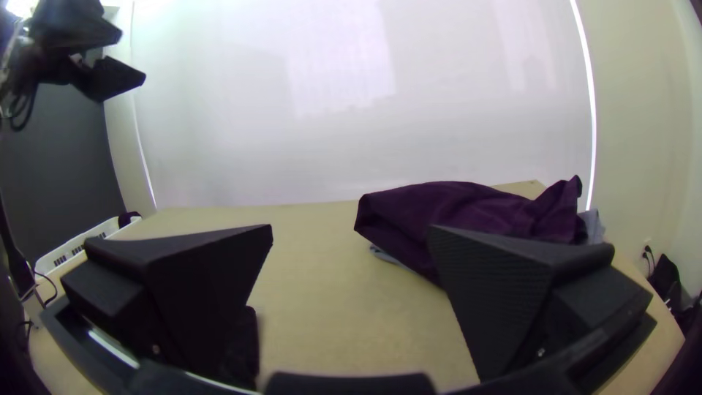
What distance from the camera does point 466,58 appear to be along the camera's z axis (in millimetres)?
555

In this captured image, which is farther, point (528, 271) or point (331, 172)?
point (331, 172)

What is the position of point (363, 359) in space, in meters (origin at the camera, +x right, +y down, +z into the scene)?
(0.010, 0.173, 0.178)

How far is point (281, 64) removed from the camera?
681 mm

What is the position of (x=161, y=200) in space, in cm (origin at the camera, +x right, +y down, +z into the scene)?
(-96.8, 16.5, 101.0)

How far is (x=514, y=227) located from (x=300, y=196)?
0.645 metres

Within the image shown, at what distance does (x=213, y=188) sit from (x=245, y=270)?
0.924 meters

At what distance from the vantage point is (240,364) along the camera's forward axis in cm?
17.0

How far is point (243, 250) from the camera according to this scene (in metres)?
0.080

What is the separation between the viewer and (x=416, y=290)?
0.259 metres

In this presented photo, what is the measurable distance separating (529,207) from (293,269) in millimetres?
325

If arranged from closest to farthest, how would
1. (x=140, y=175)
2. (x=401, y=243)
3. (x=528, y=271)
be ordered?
(x=528, y=271)
(x=401, y=243)
(x=140, y=175)

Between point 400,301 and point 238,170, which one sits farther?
point 238,170

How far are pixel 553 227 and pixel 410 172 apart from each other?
0.475m

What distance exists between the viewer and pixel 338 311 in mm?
247

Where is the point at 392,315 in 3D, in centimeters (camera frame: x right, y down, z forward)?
(4.3, 15.5, 22.8)

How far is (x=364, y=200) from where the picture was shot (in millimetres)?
367

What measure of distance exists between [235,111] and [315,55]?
328mm

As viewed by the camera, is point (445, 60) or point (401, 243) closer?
point (401, 243)

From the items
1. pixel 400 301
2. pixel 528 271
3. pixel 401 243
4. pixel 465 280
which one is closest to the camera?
pixel 528 271

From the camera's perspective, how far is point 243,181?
812mm

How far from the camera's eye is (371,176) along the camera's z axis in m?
0.690

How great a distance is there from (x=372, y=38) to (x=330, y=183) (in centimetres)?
42.5
